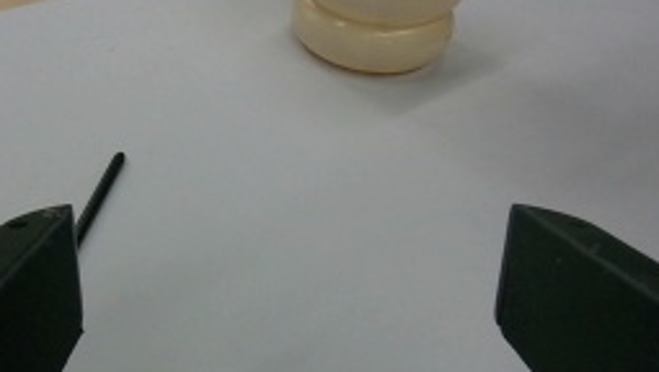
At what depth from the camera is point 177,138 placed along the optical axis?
28.5 cm

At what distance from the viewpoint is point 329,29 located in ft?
1.114

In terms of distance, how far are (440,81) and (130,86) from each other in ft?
0.621

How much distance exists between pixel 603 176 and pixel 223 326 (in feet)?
0.720

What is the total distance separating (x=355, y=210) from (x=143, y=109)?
129mm

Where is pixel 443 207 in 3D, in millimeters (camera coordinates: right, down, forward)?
(53, 11, 281)

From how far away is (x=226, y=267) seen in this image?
0.759 ft

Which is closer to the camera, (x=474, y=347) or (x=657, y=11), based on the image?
(x=474, y=347)

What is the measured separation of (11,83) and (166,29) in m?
0.109

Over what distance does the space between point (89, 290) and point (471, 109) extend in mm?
239

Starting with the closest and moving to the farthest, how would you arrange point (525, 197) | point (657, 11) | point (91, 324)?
1. point (91, 324)
2. point (525, 197)
3. point (657, 11)

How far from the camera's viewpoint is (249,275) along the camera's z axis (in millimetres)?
231

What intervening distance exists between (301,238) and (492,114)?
0.156m

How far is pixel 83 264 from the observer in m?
0.218

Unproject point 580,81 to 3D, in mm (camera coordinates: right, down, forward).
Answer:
(158, -67, 387)

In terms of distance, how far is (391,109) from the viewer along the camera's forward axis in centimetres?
33.4

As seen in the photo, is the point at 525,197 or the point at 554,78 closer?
the point at 525,197

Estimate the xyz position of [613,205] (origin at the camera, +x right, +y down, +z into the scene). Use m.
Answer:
(0.139, 0.010, 0.302)

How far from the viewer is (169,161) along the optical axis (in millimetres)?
272

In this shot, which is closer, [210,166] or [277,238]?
[277,238]

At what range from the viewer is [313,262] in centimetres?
24.2

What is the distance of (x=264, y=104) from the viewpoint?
12.53 inches

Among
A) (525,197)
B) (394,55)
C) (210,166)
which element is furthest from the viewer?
(394,55)
